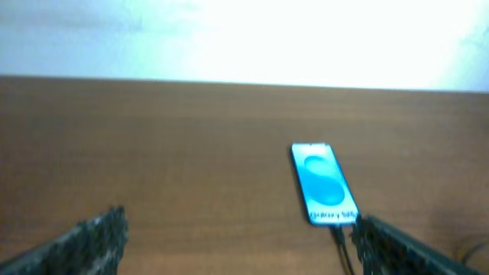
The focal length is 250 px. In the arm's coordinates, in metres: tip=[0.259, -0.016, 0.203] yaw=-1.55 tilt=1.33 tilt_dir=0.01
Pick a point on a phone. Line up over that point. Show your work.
Phone: at (331, 207)
Spot straight below the gripper: below the picture
Error right in the picture ≈ 0.136 m
Error up in the picture ≈ 0.155 m
Picture right, in the arm's axes = (cos(yaw), sin(yaw)) = (cos(-1.55), sin(-1.55)) = (0.021, -1.000)
Picture up, in the arm's axes = (-sin(yaw), cos(yaw)) = (1.000, 0.021)
Move = error right × picture right + error up × picture up = 0.136 × (0.021, -1.000) + 0.155 × (1.000, 0.021) = (0.158, -0.133) m
Goal = tip + move = (0.259, -0.016) + (0.158, -0.133) = (0.417, -0.149) m
Length of the move = √(0.158² + (-0.133)²) = 0.207 m
Lined up to begin with (within 0.02 m)? 0.207 ≥ 0.02, so no
